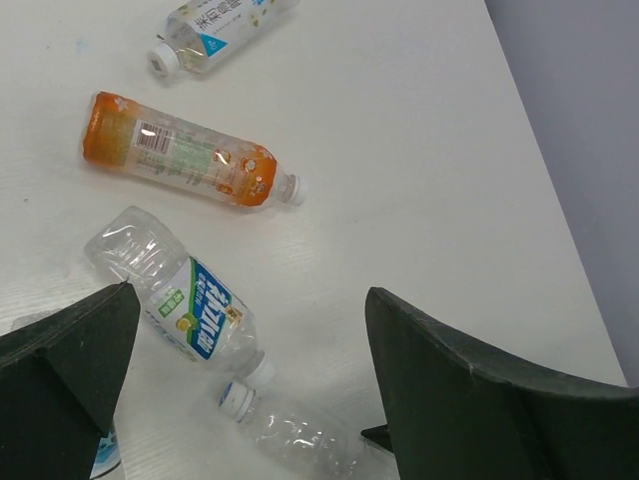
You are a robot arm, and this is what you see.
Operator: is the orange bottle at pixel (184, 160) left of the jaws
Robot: Yes
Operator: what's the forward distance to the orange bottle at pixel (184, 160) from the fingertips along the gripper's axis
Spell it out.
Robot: Two hundred twenty-one millimetres
